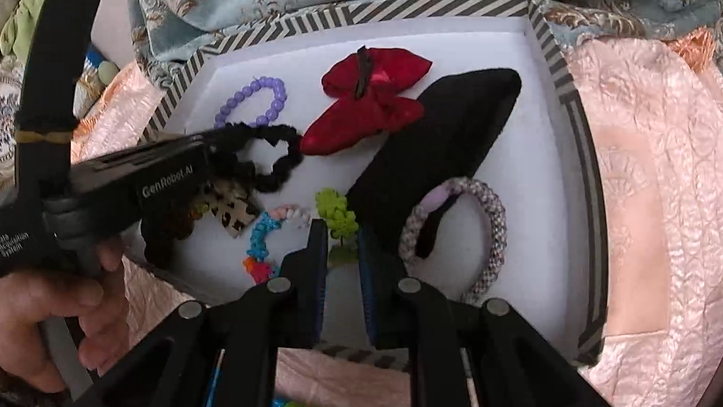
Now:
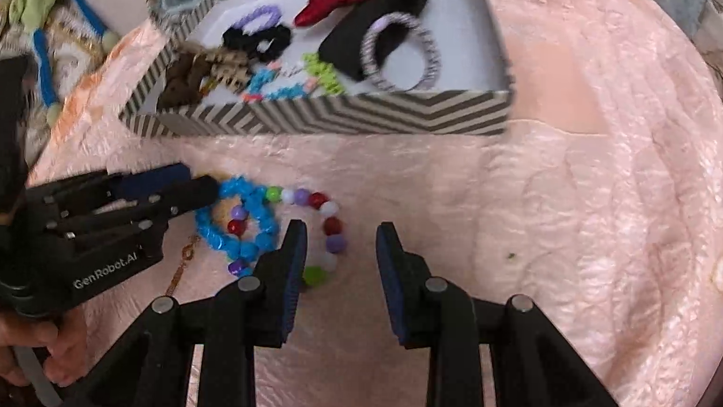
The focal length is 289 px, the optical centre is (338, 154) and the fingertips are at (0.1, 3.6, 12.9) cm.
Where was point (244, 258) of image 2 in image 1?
out of view
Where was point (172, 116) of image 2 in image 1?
[164, 274]
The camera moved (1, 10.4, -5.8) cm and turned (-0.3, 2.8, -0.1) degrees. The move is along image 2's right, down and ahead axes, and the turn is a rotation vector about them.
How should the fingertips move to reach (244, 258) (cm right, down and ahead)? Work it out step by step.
Match in image 1: out of view, so can't triangulate
Estimated depth ≈ 13.6 cm
Right of the camera ≈ -4.8 cm
Down from the camera ≈ 5.3 cm
Offset = (right, down, depth) - fingertips = (-4.8, 5.3, 13.6) - (0.1, 3.6, 12.9) = (-4.9, 1.7, 0.7) cm
Between the fingers? no
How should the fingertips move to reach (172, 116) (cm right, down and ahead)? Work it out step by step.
Match in image 1: (164, 274)
Lens distortion: too large to triangulate
Estimated depth ≈ 19.6 cm
Right of the camera ≈ -12.8 cm
Down from the camera ≈ -3.0 cm
Offset = (right, down, depth) - fingertips = (-12.8, -3.0, 19.6) - (0.1, 3.6, 12.9) = (-12.9, -6.6, 6.7) cm
Between the fingers? no
